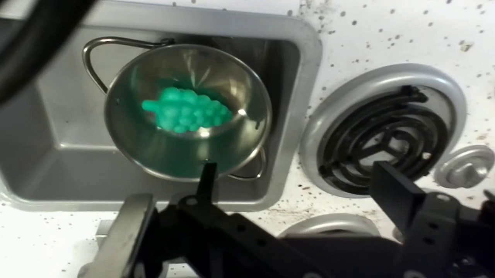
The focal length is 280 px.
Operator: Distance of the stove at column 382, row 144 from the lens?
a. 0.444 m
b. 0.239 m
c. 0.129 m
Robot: b. 0.239 m
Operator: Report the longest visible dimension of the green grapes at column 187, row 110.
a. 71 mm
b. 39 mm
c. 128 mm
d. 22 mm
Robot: a. 71 mm
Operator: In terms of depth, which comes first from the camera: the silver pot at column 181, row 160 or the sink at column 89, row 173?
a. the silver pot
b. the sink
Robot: a. the silver pot
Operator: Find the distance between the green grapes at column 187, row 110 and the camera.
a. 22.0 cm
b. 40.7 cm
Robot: a. 22.0 cm
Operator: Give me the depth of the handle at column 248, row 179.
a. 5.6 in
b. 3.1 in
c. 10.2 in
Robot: c. 10.2 in
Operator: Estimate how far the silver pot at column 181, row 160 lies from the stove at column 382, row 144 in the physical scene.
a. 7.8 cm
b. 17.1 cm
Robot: b. 17.1 cm
